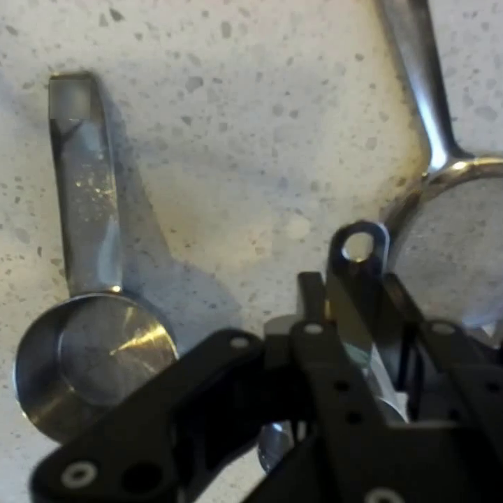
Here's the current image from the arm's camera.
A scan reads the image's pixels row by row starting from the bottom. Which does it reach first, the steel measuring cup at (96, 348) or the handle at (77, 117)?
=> The steel measuring cup
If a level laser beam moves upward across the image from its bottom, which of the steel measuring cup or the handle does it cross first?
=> The steel measuring cup
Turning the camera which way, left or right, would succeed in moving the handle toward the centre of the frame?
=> Left
